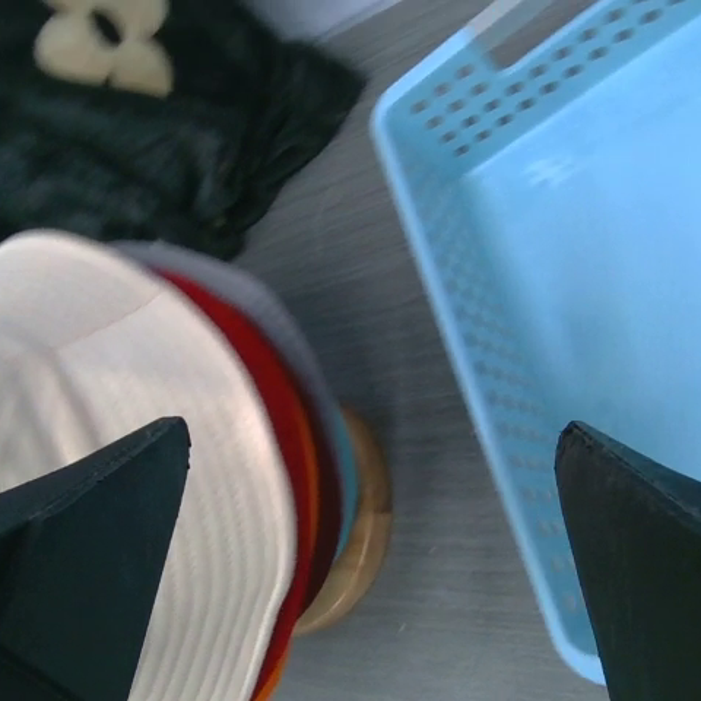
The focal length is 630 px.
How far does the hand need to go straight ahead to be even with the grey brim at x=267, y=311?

Approx. 14.4 centimeters.

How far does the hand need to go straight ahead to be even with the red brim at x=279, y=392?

Approx. 9.2 centimeters.

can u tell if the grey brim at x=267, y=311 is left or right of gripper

Left.

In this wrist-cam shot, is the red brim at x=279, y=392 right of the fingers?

No.

